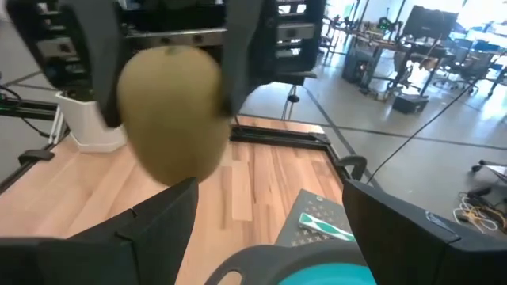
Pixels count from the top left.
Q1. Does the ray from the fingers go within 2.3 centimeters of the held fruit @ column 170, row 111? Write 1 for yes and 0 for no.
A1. 0

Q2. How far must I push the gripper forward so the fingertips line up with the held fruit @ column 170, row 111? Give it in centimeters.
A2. 0.6

